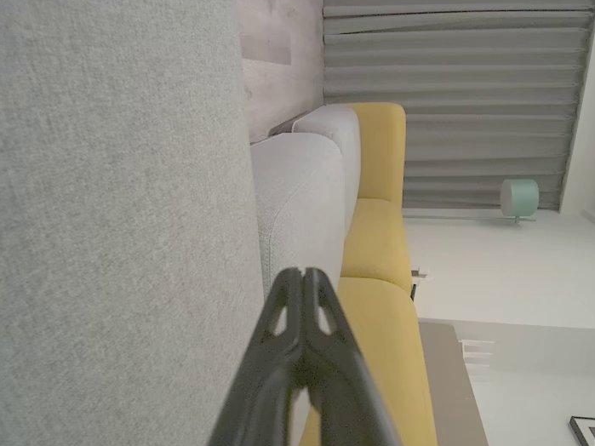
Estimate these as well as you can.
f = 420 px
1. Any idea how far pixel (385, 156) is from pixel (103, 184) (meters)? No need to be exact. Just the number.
2.74
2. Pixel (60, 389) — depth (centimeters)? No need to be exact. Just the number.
15
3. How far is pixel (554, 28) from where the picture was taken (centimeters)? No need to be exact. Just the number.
312
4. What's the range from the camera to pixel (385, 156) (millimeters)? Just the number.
2796
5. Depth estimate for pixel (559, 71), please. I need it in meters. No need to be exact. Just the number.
3.20
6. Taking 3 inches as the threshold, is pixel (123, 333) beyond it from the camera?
Yes.
